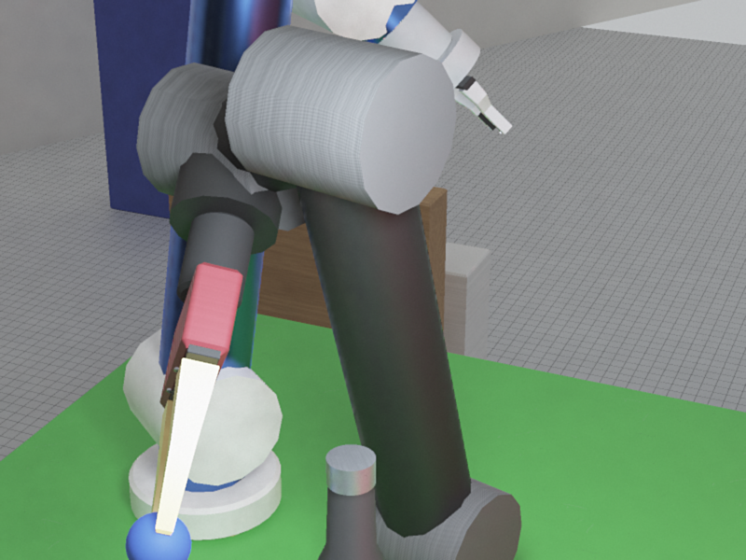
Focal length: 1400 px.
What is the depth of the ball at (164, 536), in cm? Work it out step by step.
Real size ≈ 3.7 cm
Opposite edges: (127, 536), (189, 536)
Size in pixels = 189 - 127 = 62 px
Depth = focal length * real size / size in pixels = 1400 * 3.7 / 62 = 83.5 cm
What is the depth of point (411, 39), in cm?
127.7
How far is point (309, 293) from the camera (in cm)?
253.7
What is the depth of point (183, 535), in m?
0.850
